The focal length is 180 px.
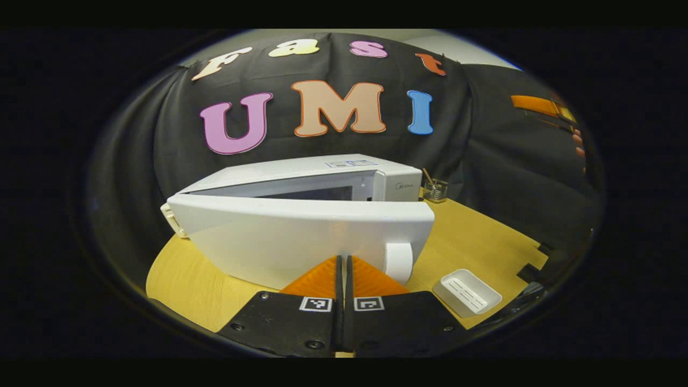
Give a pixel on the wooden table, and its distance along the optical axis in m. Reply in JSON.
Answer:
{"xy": [478, 242], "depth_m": 0.362}

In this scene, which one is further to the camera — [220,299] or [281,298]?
[220,299]

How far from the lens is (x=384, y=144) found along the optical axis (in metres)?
0.668

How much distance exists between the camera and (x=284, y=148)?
579 mm

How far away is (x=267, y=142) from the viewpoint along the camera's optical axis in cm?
54.8

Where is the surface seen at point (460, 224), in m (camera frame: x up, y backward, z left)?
(-0.104, -0.462, -0.382)

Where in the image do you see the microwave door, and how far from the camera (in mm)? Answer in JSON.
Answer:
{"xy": [301, 239], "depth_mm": 145}

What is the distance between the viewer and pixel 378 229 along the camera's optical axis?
13.4 centimetres

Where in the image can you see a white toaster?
(173, 219)

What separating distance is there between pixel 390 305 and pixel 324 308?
0.032m

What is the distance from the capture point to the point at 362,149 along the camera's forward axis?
660mm

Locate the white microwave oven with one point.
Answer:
(323, 174)

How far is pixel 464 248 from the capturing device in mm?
351

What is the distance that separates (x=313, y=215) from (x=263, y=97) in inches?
23.34

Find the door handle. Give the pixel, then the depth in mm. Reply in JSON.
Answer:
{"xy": [399, 262], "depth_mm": 130}

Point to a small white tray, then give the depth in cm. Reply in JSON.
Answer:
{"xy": [467, 292], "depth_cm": 21.2}

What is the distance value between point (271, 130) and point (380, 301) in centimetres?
63.2

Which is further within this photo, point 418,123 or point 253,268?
point 418,123

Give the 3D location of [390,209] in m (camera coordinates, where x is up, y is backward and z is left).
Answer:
(-0.012, -0.137, -0.038)

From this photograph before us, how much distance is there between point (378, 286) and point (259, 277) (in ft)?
0.695

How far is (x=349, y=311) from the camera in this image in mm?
63

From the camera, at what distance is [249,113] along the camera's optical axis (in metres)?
0.472

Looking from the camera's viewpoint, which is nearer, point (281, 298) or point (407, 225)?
point (281, 298)
